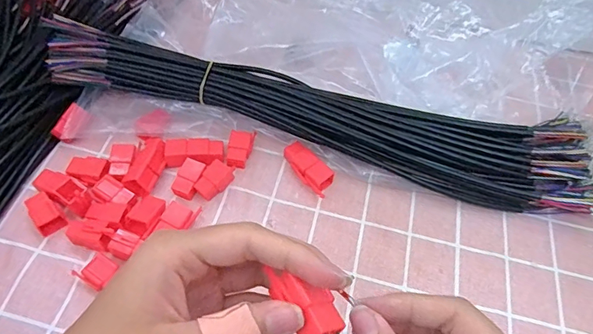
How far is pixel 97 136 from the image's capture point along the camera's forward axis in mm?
392

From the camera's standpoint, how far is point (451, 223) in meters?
0.374

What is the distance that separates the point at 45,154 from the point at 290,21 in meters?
0.282

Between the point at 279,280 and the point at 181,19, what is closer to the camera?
the point at 279,280

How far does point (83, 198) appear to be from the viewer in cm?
34.1

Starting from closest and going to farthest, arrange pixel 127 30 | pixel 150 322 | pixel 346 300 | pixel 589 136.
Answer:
pixel 150 322, pixel 346 300, pixel 589 136, pixel 127 30

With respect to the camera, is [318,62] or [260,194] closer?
[260,194]

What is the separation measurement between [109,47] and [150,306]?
0.299 meters

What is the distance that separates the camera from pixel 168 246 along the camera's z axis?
0.180m

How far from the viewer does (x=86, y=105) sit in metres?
0.399

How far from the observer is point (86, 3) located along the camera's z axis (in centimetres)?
44.5

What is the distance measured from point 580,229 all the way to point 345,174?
20.7 cm

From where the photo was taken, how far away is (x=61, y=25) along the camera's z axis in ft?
1.334

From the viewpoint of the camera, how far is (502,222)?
1.243 ft

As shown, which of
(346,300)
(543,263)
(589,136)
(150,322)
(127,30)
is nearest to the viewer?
(150,322)

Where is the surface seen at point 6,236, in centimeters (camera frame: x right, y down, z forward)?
(-22.2, 5.4, 33.8)

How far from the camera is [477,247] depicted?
363mm

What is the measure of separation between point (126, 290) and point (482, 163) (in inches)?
12.35

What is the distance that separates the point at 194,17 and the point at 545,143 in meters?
0.360

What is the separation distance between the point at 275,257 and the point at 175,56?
0.927ft

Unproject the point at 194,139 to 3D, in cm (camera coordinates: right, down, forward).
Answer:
(-8.9, -2.4, 38.7)

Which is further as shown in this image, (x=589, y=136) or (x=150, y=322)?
(x=589, y=136)

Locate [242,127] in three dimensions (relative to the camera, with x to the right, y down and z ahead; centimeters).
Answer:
(-5.0, -3.6, 40.3)
